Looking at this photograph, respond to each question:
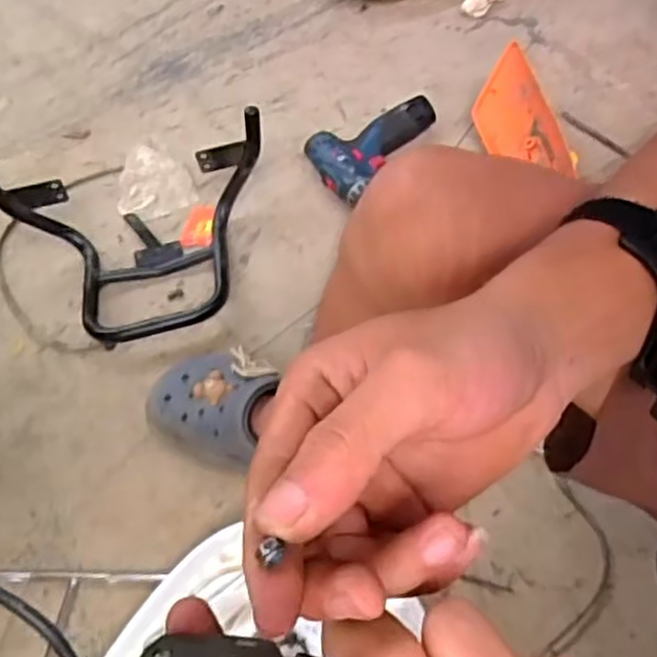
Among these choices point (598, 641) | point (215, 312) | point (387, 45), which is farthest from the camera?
point (387, 45)

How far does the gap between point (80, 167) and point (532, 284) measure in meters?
0.927

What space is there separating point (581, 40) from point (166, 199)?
2.249ft

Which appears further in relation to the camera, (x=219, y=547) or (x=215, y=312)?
(x=215, y=312)

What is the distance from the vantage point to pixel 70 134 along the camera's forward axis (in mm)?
1068

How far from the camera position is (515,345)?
0.751ft

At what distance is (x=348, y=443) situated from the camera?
19.6cm

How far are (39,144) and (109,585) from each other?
2.154ft

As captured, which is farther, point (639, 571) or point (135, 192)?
point (135, 192)

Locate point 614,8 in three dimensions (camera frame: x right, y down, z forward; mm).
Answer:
(477, -536, 1108)

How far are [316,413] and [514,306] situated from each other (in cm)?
7.5

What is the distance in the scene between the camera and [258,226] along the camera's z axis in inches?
37.29

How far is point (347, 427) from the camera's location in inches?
7.83

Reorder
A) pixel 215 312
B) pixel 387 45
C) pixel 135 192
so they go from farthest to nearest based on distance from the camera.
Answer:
pixel 387 45 > pixel 135 192 > pixel 215 312

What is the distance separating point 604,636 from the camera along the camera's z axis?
63.9 cm

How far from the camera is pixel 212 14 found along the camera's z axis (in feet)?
4.023

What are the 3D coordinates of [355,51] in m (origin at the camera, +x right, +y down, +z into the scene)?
(0.048, -0.464, 1.148)

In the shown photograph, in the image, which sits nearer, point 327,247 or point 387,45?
point 327,247

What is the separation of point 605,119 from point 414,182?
0.746 m

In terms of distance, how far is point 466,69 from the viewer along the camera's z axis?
41.92 inches

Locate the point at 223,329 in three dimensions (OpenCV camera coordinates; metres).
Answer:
(-0.119, -0.006, 0.872)

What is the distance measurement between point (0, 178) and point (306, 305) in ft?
1.705

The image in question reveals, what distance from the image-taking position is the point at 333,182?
3.063 feet
